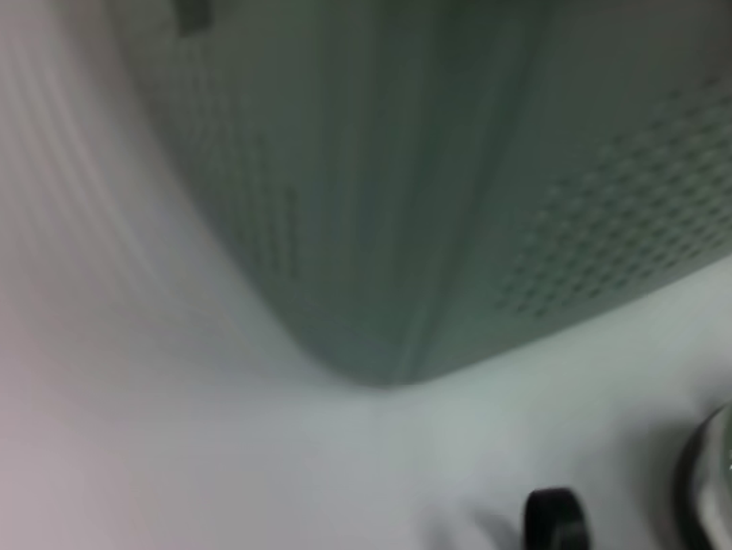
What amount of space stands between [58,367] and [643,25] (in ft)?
0.692

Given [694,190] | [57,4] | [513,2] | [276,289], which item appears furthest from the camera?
[57,4]

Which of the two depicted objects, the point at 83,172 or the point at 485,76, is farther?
the point at 83,172

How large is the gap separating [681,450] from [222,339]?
0.161 meters

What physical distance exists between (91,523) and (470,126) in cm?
17.4

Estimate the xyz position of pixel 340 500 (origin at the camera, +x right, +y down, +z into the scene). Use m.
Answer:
(-0.008, 0.071, 0.259)

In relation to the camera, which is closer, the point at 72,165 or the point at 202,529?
the point at 202,529

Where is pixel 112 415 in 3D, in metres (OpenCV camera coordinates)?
(-0.081, 0.045, 0.266)

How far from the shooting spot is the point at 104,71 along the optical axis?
33.5 centimetres

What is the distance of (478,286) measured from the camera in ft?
0.696

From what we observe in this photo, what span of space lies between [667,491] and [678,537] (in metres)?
0.015

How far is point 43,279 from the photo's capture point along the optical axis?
0.942 feet

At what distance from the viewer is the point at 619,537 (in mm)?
263

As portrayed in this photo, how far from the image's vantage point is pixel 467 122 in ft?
0.487

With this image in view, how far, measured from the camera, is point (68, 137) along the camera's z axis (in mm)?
317

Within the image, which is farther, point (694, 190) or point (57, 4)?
point (57, 4)

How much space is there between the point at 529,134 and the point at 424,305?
0.070 m

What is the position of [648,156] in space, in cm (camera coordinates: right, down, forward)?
(6.4, -2.7, 18.8)

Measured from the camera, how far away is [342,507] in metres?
0.258

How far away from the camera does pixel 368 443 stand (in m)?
0.269

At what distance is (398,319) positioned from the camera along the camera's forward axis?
221 millimetres

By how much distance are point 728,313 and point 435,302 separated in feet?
0.506

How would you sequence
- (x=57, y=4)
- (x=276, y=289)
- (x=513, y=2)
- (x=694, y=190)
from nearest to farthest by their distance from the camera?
1. (x=513, y=2)
2. (x=694, y=190)
3. (x=276, y=289)
4. (x=57, y=4)
